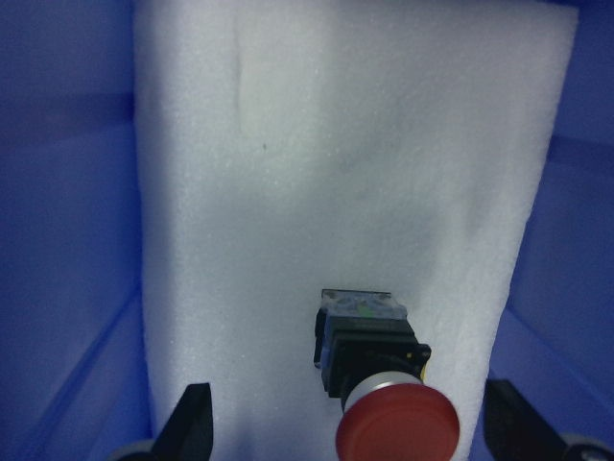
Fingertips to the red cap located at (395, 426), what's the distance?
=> approx 3.3 cm
